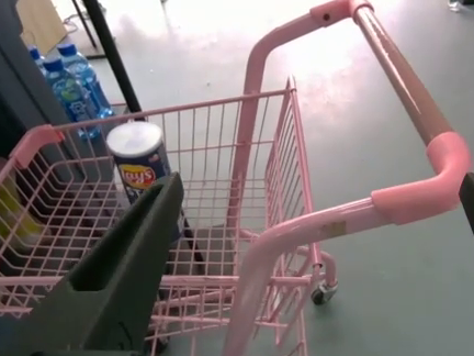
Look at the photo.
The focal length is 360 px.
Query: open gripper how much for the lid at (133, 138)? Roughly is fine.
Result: about 7 cm
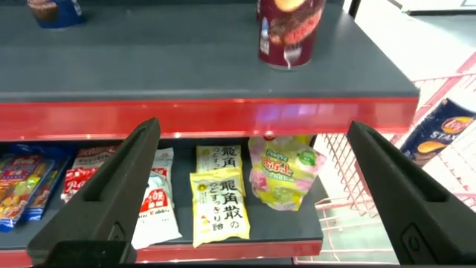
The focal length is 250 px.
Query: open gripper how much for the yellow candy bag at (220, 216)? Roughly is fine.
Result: about 11 cm
